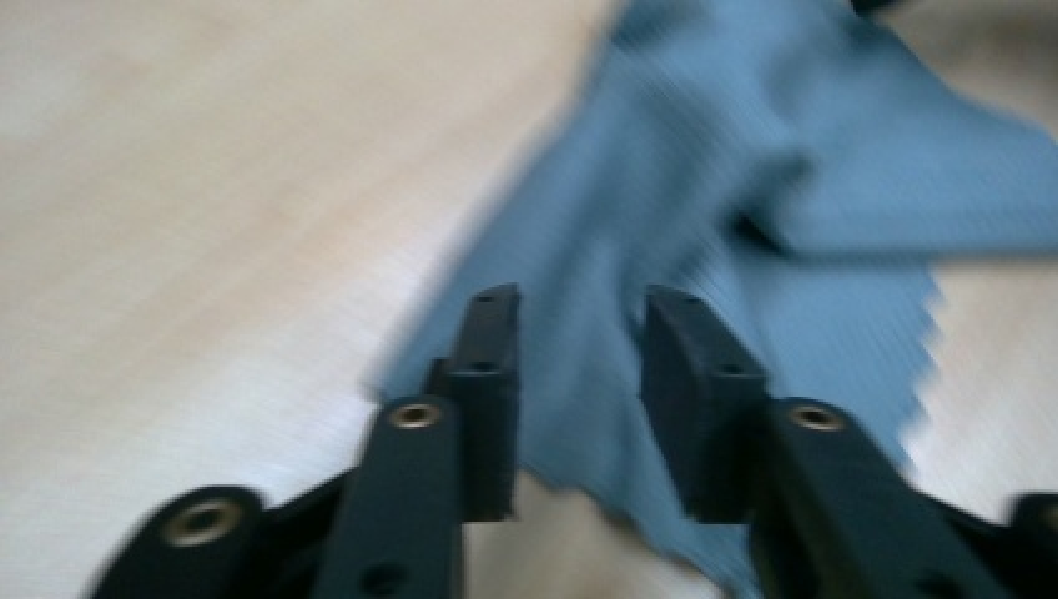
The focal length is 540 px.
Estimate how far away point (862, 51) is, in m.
0.196
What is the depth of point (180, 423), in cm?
12.6
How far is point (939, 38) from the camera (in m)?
0.201
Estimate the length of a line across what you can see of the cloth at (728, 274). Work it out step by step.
True size ≈ 12.0 cm
Opposite edges: (546, 153), (915, 399)
Apparent size = √((915 − 546)² + (399 − 153)²) = 443 px
